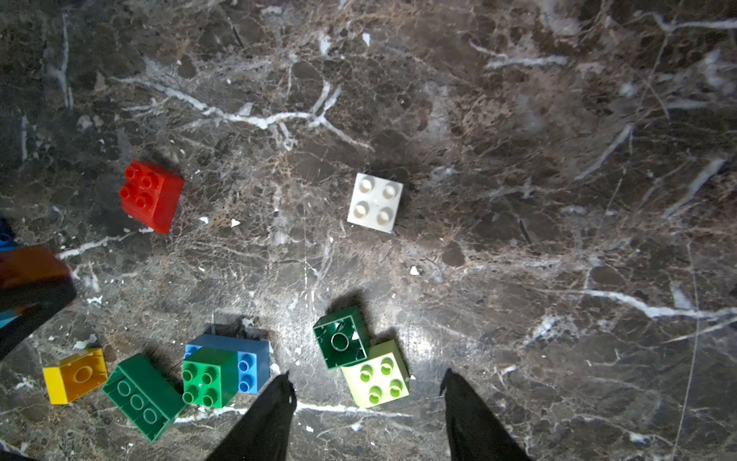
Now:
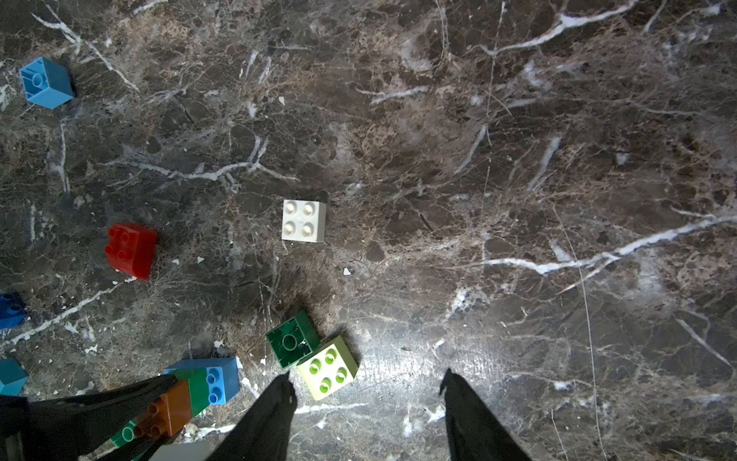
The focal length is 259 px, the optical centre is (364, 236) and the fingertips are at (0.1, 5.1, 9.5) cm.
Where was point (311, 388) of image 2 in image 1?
[355, 391]
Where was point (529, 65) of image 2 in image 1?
[712, 56]
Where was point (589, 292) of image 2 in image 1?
[701, 348]
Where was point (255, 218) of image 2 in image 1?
[310, 186]
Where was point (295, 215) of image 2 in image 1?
[371, 195]
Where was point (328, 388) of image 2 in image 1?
[378, 399]
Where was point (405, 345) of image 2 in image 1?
[468, 364]
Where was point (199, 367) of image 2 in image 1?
[228, 349]
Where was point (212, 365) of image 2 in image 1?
[243, 349]
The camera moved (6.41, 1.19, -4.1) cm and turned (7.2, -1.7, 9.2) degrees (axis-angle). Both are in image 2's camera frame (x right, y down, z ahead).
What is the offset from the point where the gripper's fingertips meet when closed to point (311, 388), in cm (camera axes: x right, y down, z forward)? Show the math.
Same point in image 1: (355, 391)
Lens distortion: small
Corrected for the turn = (355, 391) rotated by (-7.2, 1.7, -9.2) degrees = (392, 438)
Disparity in x = 392 - 311 = 81 px
Pixels from centre = 392 - 364 = 28 px
Depth = (focal length * move right - pixels from centre * move ahead) / disparity = (259 * 6.41 - 28 * (-4.1)) / 81 = (1660.19 - (-114.8)) / 81 = 1774.99 / 81 = 21.9 cm
Right of the camera: about -4.6 cm
Down from the camera: about 11.9 cm
Offset = (right, down, depth) - fingertips = (-4.6, 11.9, 21.9) - (0.1, 5.1, 9.5) = (-4.7, 6.8, 12.4) cm
Would closing now pinch that exact spot? no
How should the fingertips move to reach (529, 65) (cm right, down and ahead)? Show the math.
Same point in image 1: (712, 56)
Lens distortion: small
Corrected for the turn = (712, 56) rotated by (-7.2, 1.7, -9.2) degrees = (673, 46)
Disparity in x = 673 - 529 = 144 px
Pixels from centre = 673 - 364 = 309 px
Depth = (focal length * move right - pixels from centre * move ahead) / disparity = (259 * 6.41 - 309 * (-4.1)) / 144 = (1660.19 - (-1266.9)) / 144 = 2927.09 / 144 = 20.3 cm
Right of the camera: about 12.9 cm
Down from the camera: about -12.5 cm
Offset = (right, down, depth) - fingertips = (12.9, -12.5, 20.3) - (0.1, 5.1, 9.5) = (12.8, -17.6, 10.8) cm
Would closing now pinch that exact spot? no
